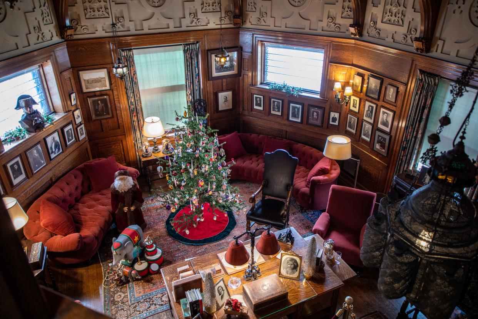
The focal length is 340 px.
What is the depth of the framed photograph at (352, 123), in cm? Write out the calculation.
Opposite edges: (352, 115), (350, 132)
True span: about 32.7 cm
Apparent span = sqrt((352 - 350)^2 + (132 - 115)^2) = 17 px
Distance from the camera = focal length * true span / apparent span = 340 * 32.7 / 17 = 654.0 cm
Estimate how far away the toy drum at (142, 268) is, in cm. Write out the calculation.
Opposite edges: (141, 260), (141, 276)
True span: about 23.0 cm
Apparent span = 276 - 260 = 16 px
Distance from the camera = focal length * true span / apparent span = 340 * 23.0 / 16 = 488.8 cm
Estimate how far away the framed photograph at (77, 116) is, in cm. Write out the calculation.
Opposite edges: (76, 109), (79, 123)
True span: about 27.6 cm
Apparent span = sqrt((79 - 76)^2 + (123 - 109)^2) = 14 px
Distance from the camera = focal length * true span / apparent span = 340 * 27.6 / 14 = 670.3 cm
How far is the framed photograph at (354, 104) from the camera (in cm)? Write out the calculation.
Opposite edges: (355, 96), (353, 111)
True span: about 27.6 cm
Apparent span = sqrt((355 - 353)^2 + (111 - 96)^2) = 15 px
Distance from the camera = focal length * true span / apparent span = 340 * 27.6 / 15 = 625.6 cm
